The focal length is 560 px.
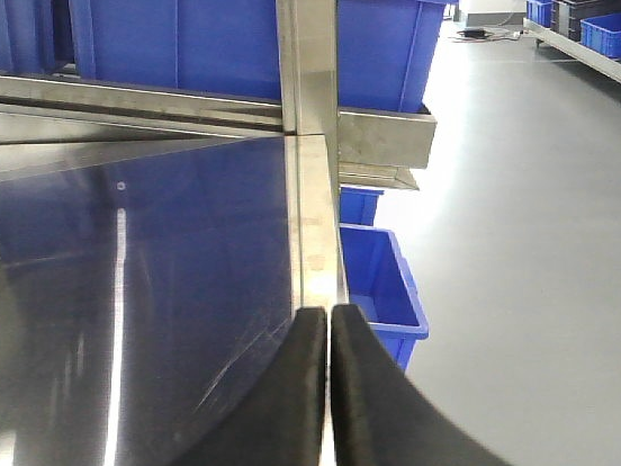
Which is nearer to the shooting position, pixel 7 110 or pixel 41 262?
pixel 41 262

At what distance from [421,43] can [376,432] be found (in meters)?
0.69

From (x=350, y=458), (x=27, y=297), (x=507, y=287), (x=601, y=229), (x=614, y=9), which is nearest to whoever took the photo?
(x=350, y=458)

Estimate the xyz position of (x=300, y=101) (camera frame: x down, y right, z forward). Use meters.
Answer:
(-0.150, -0.011, 0.631)

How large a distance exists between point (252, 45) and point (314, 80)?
0.396 feet

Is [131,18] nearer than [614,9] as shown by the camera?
Yes

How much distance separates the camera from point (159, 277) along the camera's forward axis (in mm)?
403

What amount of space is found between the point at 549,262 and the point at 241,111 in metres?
1.41

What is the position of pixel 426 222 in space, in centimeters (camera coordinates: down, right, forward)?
(-3.8, 42.4, 202.2)

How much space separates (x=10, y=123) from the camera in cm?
64.8

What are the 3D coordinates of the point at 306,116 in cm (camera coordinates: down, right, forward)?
(-13.5, -0.5, 63.9)

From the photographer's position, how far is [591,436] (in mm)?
1210

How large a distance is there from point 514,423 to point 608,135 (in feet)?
6.50

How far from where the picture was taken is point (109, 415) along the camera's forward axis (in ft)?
0.96

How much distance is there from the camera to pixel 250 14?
66.5 centimetres

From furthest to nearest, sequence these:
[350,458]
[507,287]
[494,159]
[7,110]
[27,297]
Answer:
[494,159]
[507,287]
[7,110]
[27,297]
[350,458]

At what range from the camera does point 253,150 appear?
2.014ft

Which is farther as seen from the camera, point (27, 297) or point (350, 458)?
point (27, 297)

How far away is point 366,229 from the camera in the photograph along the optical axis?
1.26 m

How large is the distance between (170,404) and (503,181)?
2202mm

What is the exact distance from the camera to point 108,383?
31.2 cm

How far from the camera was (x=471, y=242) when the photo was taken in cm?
189.4

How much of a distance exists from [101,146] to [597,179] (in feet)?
7.15
